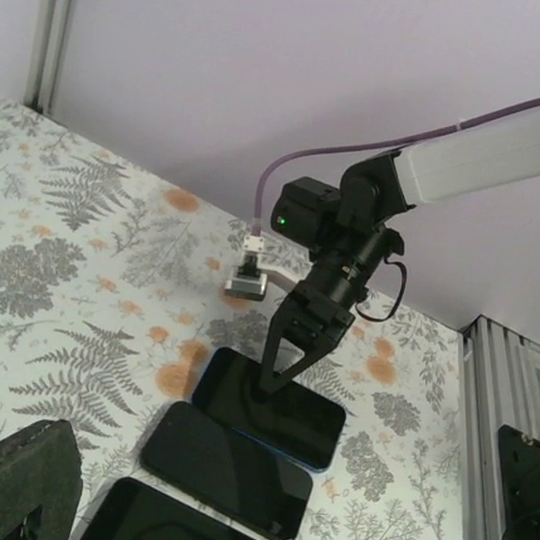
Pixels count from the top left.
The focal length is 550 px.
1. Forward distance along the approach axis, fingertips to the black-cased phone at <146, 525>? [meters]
Around 0.206 meters.
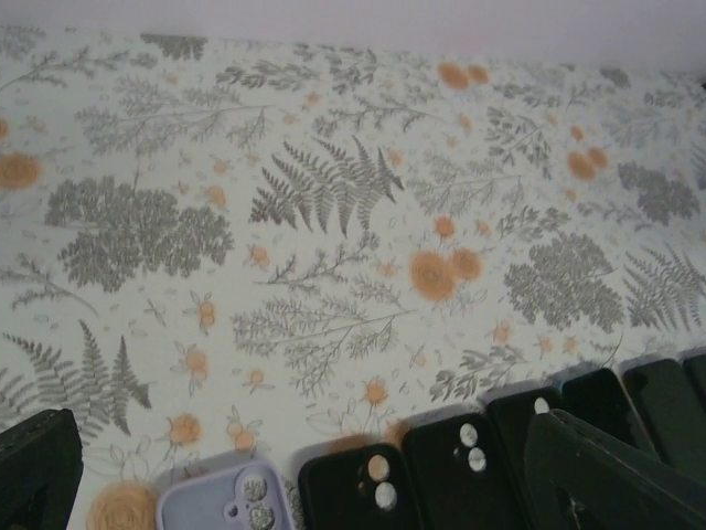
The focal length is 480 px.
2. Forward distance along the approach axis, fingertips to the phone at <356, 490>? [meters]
Around 0.148 meters.
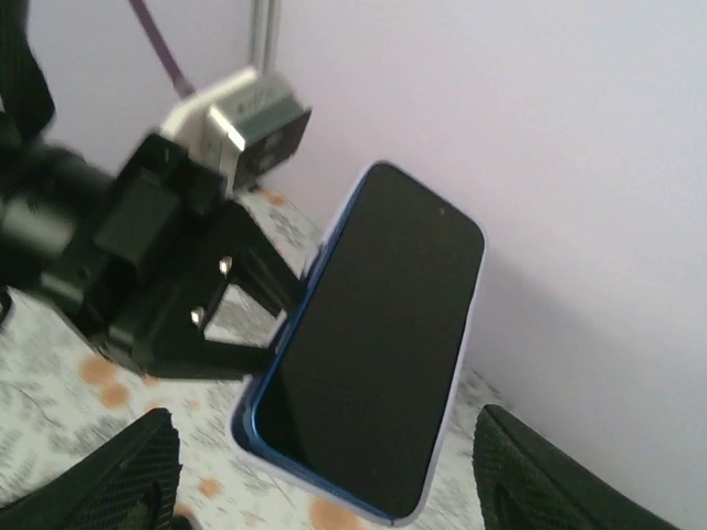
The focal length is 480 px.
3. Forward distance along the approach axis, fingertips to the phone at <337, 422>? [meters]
Around 0.053 meters.
